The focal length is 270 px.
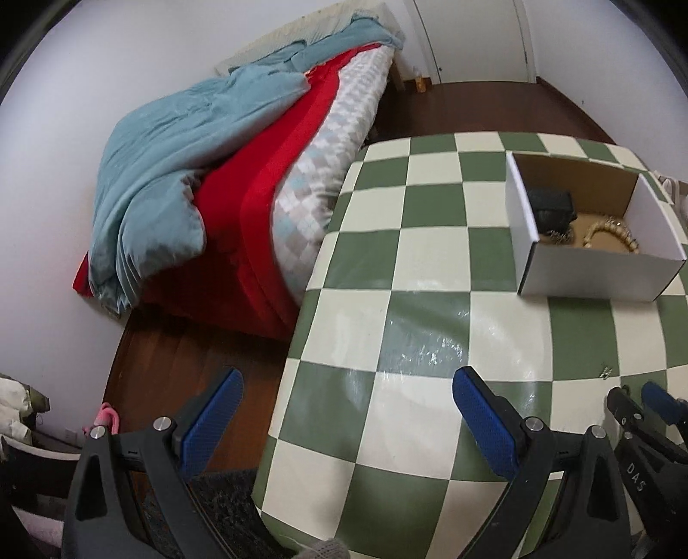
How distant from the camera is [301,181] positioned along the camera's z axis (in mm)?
387

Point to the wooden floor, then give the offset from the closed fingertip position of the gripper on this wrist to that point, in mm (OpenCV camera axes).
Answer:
[171, 357], offset (-774, 256, 833)

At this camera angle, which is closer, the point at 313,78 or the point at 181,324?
the point at 313,78

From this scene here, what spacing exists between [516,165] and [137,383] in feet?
5.198

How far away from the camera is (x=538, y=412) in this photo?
5.63 inches

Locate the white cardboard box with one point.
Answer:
[589, 270]

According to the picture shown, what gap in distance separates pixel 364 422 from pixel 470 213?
0.773ft

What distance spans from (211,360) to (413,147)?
0.912 meters

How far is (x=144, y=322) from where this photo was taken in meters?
1.202

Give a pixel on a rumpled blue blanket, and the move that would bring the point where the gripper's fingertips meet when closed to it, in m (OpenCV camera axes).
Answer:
(180, 142), offset (-0.372, -0.371, 0.308)

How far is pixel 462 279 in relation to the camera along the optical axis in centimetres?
22.5

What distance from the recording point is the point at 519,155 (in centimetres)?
18.8

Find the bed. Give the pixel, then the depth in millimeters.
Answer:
[310,142], 449 millimeters

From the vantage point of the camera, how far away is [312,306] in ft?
0.887

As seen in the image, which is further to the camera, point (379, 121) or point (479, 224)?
point (379, 121)

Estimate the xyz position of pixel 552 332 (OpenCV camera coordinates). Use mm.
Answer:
(171, 33, 167)

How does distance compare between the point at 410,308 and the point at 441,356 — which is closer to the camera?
the point at 441,356

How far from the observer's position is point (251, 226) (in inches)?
14.08

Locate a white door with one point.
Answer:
(473, 38)

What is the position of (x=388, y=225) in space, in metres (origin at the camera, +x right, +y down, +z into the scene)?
(0.048, -0.076, 0.293)

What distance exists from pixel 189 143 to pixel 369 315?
0.542 m

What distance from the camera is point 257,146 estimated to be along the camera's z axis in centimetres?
47.4

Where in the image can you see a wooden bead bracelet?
(610, 234)
